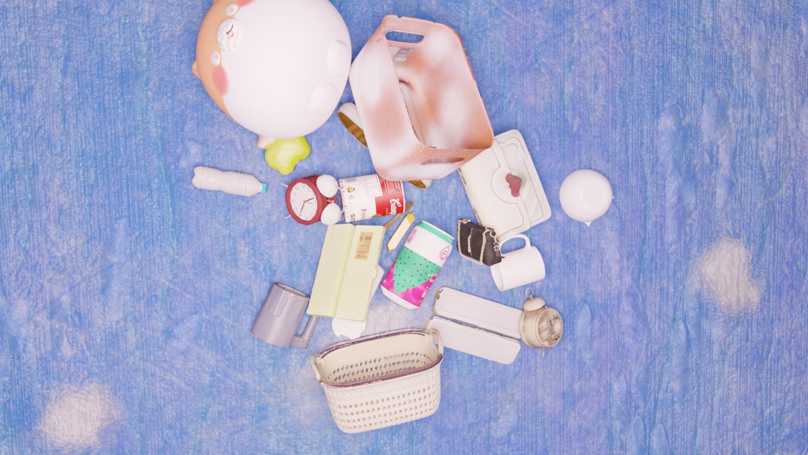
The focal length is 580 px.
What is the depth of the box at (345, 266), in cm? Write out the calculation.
Edges: (356, 225), (336, 317)
Physical size ≈ 18.0 cm
Apparent size = √((356 − 336)² + (317 − 225)²) = 94 px
Depth = focal length × physical size / apparent size = 580 × 18.0 / 94 = 111.1 cm
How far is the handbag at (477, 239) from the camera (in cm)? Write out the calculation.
Edges: (459, 219), (500, 262)
Physical size ≈ 11.7 cm
Apparent size = √((500 − 459)² + (262 − 219)²) = 59 px
Depth = focal length × physical size / apparent size = 580 × 11.7 / 59 = 115.0 cm
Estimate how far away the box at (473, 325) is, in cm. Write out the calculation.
Edges: (428, 321), (520, 349)
Physical size ≈ 20.2 cm
Apparent size = √((520 − 428)² + (349 − 321)²) = 96 px
Depth = focal length × physical size / apparent size = 580 × 20.2 / 96 = 122.0 cm
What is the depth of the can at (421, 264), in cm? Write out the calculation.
Edges: (438, 228), (396, 303)
Physical size ≈ 17.3 cm
Apparent size = √((438 − 396)² + (303 − 228)²) = 86 px
Depth = focal length × physical size / apparent size = 580 × 17.3 / 86 = 116.7 cm
